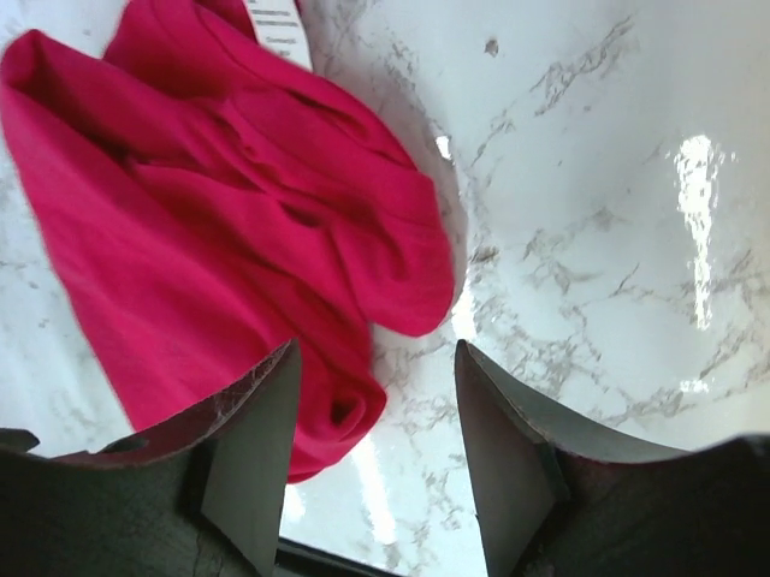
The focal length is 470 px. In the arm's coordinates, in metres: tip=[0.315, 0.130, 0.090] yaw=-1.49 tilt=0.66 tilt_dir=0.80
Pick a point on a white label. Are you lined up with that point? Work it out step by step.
White label: at (279, 29)
Spot straight below the gripper: (447, 286)
Offset right in the image ≈ -0.066 m
Offset up in the image ≈ 0.101 m
Image right, in the arm's axes = (cos(yaw), sin(yaw)) = (cos(-1.49), sin(-1.49)) = (0.081, -0.997)
Image up, in the arm's axes = (-sin(yaw), cos(yaw)) = (0.997, 0.081)
Move = offset right × image right + offset up × image up = -0.066 × (0.081, -0.997) + 0.101 × (0.997, 0.081) = (0.095, 0.074) m
Goal = tip + move = (0.315, 0.130) + (0.095, 0.074) = (0.410, 0.204) m
Distance to move = √(0.095² + 0.074²) = 0.120 m
Lined up (within 0.02 m)? 0.120 ≥ 0.02, so no
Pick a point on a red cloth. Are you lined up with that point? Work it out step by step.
Red cloth: at (231, 210)
Spot straight below the gripper: (447, 286)
Offset right in the image ≈ -0.093 m
Offset up in the image ≈ 0.030 m
Image right, in the arm's axes = (cos(yaw), sin(yaw)) = (cos(-1.49), sin(-1.49)) = (0.081, -0.997)
Image up, in the arm's axes = (-sin(yaw), cos(yaw)) = (0.997, 0.081)
Move = offset right × image right + offset up × image up = -0.093 × (0.081, -0.997) + 0.030 × (0.997, 0.081) = (0.022, 0.095) m
Goal = tip + move = (0.315, 0.130) + (0.022, 0.095) = (0.337, 0.225) m
Distance to move = √(0.022² + 0.095²) = 0.098 m
Lined up (within 0.02 m)? 0.098 ≥ 0.02, so no
